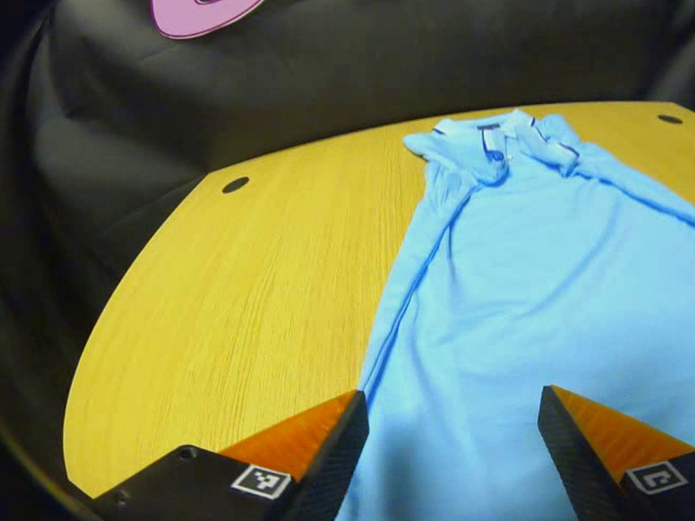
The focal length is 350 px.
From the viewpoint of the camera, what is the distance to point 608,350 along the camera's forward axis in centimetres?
16.1

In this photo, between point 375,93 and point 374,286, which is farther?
point 375,93

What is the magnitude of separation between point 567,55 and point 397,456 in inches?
29.38

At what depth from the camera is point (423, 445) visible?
167 millimetres

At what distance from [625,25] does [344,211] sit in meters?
0.707

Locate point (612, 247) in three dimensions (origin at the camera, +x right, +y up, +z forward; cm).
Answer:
(21.2, 1.2, 21.6)

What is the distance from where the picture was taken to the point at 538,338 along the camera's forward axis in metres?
0.190

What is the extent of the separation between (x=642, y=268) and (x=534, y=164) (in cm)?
20.8

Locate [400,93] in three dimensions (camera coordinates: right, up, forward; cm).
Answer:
(7.8, 35.2, 56.7)

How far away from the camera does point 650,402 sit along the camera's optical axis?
12.2 cm

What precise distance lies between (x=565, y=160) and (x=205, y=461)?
1.334 ft

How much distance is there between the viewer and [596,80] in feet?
1.540

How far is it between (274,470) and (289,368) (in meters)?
0.158

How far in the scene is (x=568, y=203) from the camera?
0.274 meters

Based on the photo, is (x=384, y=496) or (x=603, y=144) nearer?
(x=384, y=496)

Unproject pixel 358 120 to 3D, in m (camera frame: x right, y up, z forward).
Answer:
(0.007, 0.304, 0.616)

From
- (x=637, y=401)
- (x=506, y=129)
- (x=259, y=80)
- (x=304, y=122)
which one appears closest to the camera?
(x=637, y=401)

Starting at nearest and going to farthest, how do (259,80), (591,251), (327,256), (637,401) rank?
(637,401) → (591,251) → (327,256) → (259,80)

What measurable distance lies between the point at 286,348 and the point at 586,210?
29.9 centimetres

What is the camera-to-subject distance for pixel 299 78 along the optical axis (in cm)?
55.5

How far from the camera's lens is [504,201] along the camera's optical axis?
12.15 inches

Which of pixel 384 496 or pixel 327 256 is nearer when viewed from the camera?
pixel 384 496

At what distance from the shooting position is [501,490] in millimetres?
129
